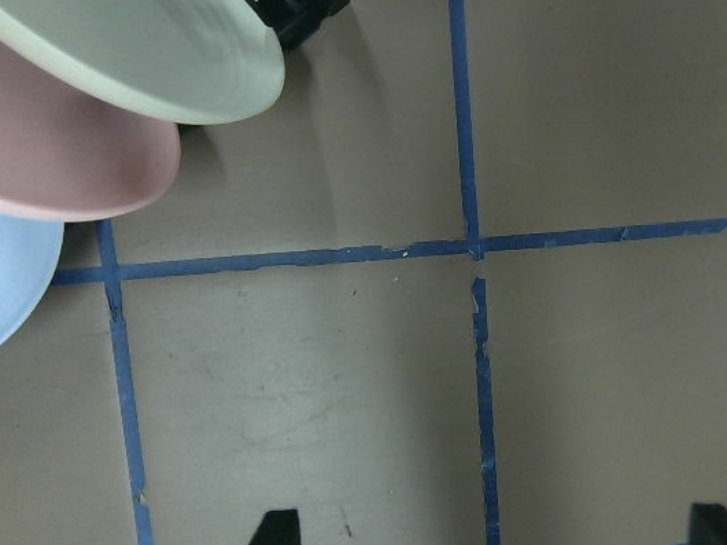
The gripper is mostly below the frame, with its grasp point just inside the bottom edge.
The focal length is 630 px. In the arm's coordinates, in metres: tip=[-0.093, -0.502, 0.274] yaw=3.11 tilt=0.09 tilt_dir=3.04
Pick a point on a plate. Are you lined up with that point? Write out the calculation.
Plate: pixel (157, 37)
Spot straight below the gripper: (420, 331)
Error right in the image ≈ -0.123 m
Error up in the image ≈ 0.157 m
Image right, in the arm's axes = (cos(yaw), sin(yaw)) = (cos(3.11), sin(3.11)) = (-1.000, 0.032)
Image up, in the arm's axes = (-sin(yaw), cos(yaw)) = (-0.032, -1.000)
Move = error right × image right + error up × image up = -0.123 × (-1.000, 0.032) + 0.157 × (-0.032, -1.000) = (0.118, -0.161) m
Target = tip + move = (-0.093, -0.502) + (0.118, -0.161) = (0.025, -0.663) m
Length of the move = √(0.118² + (-0.161)²) = 0.200 m
Lined up (within 0.02 m)? 0.200 ≥ 0.02, so no
